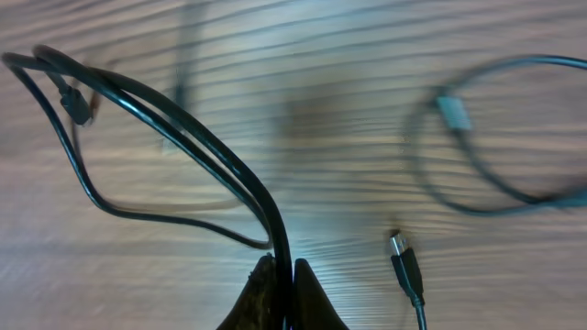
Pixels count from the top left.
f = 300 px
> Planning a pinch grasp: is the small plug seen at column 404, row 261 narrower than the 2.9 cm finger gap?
yes
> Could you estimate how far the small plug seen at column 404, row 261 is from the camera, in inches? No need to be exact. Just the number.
8
